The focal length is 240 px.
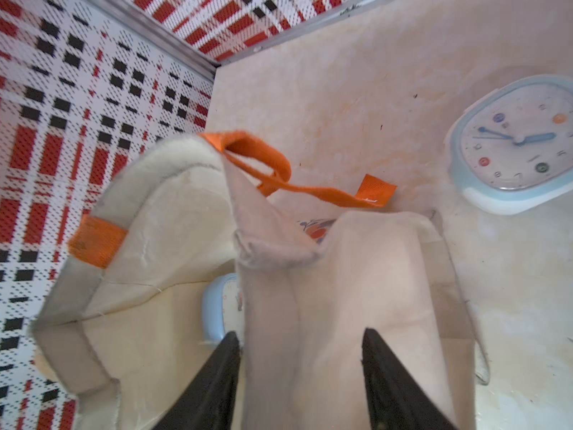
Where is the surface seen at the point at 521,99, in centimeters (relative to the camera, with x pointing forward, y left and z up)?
(19.3, -19.8, 9.1)

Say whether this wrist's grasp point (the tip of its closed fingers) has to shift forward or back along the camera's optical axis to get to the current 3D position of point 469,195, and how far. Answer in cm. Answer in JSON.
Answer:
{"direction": "forward", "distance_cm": 11.8}

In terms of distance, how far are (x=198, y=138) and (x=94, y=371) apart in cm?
20.3

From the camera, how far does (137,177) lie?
179 mm

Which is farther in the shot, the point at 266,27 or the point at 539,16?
the point at 266,27

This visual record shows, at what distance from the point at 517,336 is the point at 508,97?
0.627ft

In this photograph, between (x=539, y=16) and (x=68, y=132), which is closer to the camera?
(x=539, y=16)

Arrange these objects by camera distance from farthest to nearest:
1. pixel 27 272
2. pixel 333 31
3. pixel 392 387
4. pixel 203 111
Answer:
pixel 203 111, pixel 27 272, pixel 333 31, pixel 392 387

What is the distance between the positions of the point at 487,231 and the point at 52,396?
763 mm

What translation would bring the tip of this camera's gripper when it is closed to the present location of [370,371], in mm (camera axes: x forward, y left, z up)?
(-10, -26, -3)

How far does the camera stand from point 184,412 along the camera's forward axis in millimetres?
63

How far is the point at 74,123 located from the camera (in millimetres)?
461

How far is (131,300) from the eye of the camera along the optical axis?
0.826 feet

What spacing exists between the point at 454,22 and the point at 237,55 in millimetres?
456

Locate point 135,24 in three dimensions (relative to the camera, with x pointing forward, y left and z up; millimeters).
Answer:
(500, 308, 363)

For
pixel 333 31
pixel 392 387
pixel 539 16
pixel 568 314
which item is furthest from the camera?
pixel 333 31

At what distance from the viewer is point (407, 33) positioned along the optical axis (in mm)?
295

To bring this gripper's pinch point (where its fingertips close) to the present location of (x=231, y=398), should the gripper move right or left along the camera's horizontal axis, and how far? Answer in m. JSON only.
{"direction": "left", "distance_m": 0.024}

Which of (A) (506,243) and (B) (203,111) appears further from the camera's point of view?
(B) (203,111)

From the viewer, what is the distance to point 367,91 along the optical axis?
0.319 m

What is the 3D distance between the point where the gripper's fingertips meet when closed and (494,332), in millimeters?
216

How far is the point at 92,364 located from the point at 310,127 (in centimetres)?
35.5

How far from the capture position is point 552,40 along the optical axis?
8.11 inches

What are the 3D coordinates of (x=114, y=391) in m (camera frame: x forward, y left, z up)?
(0.202, 0.139, -0.132)

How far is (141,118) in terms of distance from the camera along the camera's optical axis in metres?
0.547

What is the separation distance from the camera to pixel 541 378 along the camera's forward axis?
0.185 metres

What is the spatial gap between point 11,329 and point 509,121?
29.55 inches
